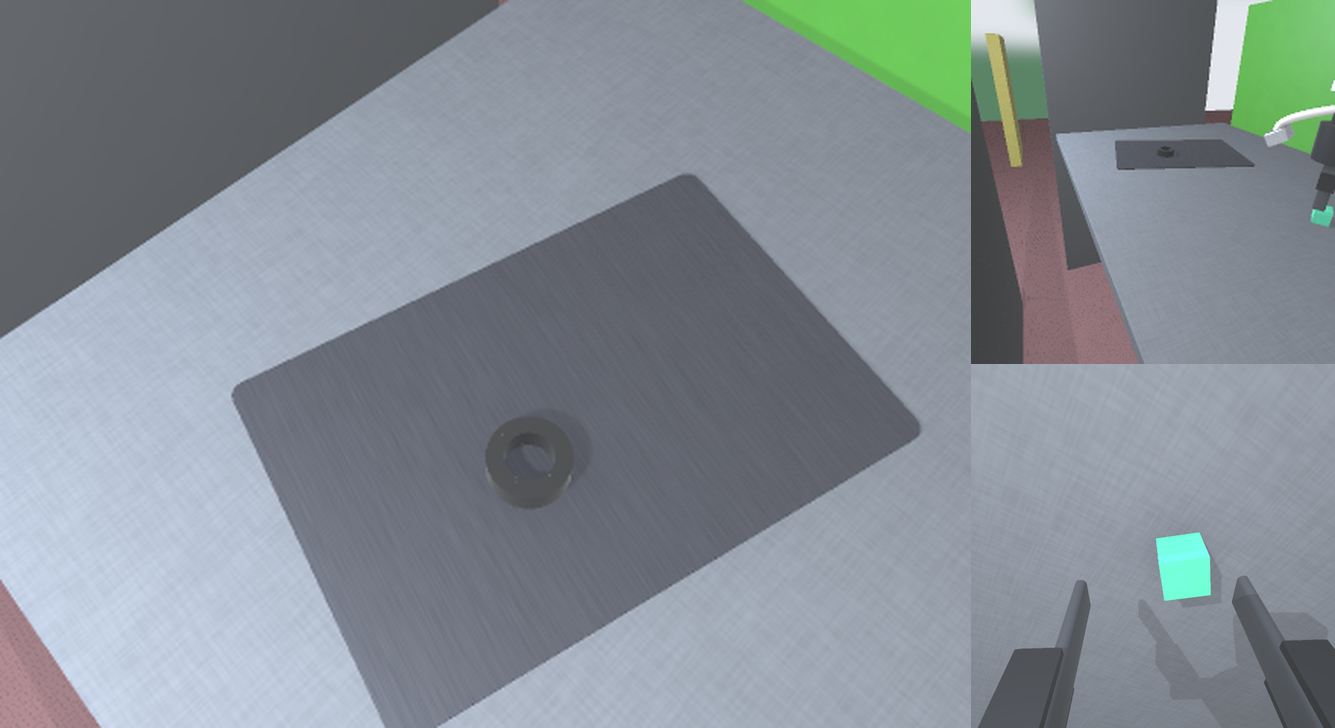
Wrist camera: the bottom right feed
Input: How far off is the block near (1184, 566) from the hand's fingertips? Use a full sentence.
Output: The distance from the fingertips to the block near (1184, 566) is 22 millimetres.
